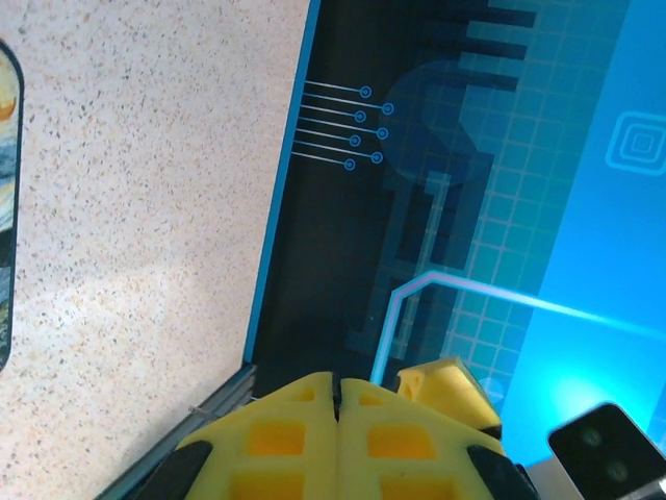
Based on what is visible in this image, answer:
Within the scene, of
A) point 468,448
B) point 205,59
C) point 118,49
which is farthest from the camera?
point 205,59

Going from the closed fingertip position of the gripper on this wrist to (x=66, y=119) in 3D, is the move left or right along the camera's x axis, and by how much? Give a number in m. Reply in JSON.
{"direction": "left", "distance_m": 0.162}

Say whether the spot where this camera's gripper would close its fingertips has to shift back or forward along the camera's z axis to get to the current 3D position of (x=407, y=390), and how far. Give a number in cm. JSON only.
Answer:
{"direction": "forward", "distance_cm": 10.4}

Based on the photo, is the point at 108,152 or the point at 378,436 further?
the point at 108,152

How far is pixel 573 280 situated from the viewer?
1.882 ft

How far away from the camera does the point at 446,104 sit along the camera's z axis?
0.588 metres

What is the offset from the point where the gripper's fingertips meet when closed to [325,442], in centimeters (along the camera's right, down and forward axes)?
(-0.2, -0.4, -3.0)

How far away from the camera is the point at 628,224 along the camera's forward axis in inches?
21.61

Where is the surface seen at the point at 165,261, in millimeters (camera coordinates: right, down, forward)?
(-155, 12, 376)

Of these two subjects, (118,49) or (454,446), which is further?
(118,49)

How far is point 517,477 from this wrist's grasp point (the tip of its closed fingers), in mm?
46

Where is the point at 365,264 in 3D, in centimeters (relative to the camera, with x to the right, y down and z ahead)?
(5.2, 2.3, 64.2)

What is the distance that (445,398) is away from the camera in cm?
19.2

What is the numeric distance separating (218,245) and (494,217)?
391 mm

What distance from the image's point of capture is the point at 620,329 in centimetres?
56.5

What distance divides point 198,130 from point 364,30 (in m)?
0.359

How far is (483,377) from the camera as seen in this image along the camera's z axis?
0.619 metres

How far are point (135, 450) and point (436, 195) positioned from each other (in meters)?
0.495

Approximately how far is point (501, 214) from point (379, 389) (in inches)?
22.17

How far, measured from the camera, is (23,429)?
0.870 feet

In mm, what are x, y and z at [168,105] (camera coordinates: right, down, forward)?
(-133, -116, 326)

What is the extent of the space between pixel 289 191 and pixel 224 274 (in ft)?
0.687

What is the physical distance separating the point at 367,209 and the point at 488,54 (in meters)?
0.277

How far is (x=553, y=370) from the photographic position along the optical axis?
593 millimetres

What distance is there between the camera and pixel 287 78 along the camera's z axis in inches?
21.39

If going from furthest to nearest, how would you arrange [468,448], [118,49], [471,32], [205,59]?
[471,32]
[205,59]
[118,49]
[468,448]

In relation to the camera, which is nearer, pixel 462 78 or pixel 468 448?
pixel 468 448
